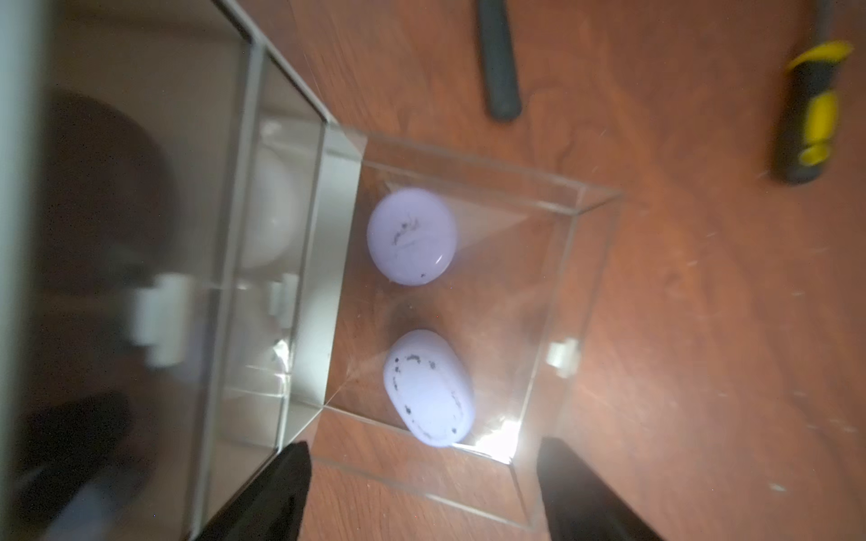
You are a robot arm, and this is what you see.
1. is the round lavender case seen at [413, 226] thinner than 9.1 centimetres across
Yes or no?
yes
2. How much distance separates the camera from the round lavender case seen at [413, 226]? Reply in plain English.
Depth: 15.9 centimetres.
